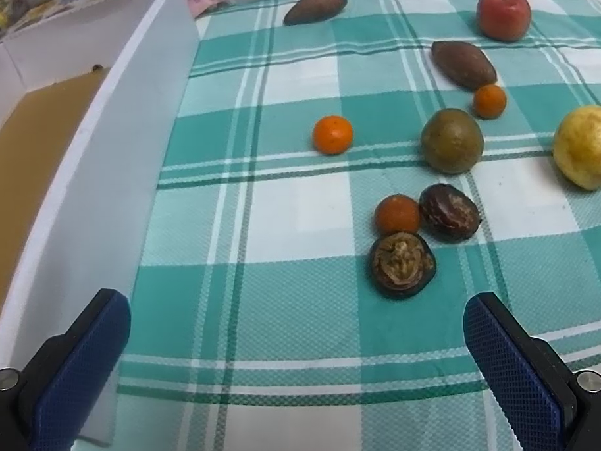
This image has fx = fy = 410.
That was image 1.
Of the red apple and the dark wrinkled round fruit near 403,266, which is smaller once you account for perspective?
The dark wrinkled round fruit.
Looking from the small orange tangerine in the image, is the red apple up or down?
Up.
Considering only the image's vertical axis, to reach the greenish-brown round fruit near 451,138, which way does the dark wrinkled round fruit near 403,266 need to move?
Up.
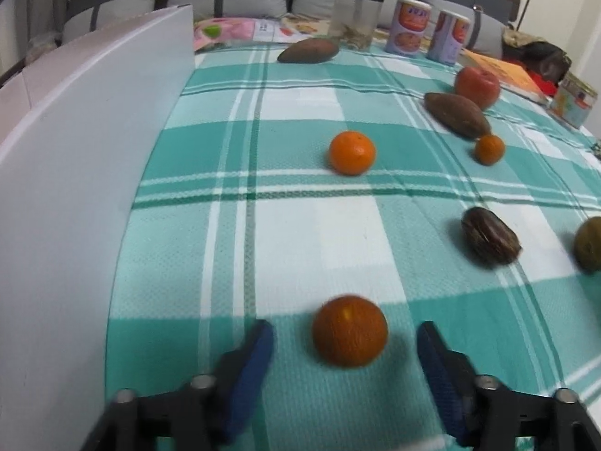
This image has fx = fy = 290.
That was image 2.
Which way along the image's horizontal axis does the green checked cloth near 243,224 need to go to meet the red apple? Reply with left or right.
Right.
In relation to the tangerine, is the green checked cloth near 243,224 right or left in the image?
Left.
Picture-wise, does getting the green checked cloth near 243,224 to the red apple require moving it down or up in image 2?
Up.
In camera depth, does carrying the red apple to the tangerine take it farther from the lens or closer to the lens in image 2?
Closer.
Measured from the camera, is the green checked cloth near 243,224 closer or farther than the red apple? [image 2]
Closer.
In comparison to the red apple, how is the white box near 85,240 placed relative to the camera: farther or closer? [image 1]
Closer.
